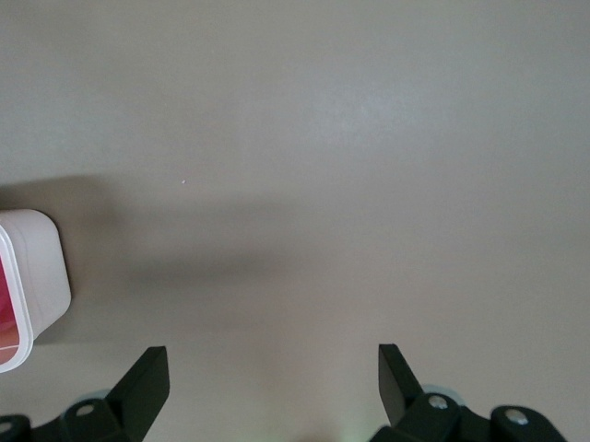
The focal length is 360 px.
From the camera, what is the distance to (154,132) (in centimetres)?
56.9

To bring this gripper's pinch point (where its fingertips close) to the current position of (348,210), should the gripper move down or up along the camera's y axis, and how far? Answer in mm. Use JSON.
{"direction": "up", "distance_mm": 80}

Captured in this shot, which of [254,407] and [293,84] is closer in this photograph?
[293,84]

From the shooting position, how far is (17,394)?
66.9 centimetres

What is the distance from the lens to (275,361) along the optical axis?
0.644 metres

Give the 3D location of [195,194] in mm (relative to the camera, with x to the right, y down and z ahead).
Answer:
(-167, -46, 588)

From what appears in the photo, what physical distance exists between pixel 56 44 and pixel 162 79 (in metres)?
0.171

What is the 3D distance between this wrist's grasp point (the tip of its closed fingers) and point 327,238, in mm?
438

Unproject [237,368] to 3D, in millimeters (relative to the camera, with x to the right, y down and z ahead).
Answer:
(-109, 267, 648)

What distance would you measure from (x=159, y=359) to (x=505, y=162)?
594mm

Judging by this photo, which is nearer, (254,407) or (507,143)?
(507,143)

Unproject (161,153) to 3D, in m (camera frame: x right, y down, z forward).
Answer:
(-0.219, -0.112, 0.576)

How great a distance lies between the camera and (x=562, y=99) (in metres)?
0.545

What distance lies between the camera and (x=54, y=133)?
0.573m

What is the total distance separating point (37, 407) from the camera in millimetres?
673

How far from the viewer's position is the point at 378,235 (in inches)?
23.36

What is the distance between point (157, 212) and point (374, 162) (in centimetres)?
36.7

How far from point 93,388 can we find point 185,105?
54.7 centimetres

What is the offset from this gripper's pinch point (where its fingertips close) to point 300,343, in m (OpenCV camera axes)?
(0.018, 0.155, 0.471)

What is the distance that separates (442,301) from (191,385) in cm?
48.0

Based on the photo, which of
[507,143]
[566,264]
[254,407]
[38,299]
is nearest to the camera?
[38,299]

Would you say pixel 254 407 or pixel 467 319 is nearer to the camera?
pixel 467 319

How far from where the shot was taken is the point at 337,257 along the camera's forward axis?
1.977ft

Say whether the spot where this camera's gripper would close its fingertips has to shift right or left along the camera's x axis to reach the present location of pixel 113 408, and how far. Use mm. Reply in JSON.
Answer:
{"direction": "left", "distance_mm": 49}

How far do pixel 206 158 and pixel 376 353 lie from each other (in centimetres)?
44.7

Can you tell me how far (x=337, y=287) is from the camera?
2.011 feet

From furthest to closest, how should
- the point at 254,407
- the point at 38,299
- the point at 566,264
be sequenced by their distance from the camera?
the point at 254,407 → the point at 566,264 → the point at 38,299
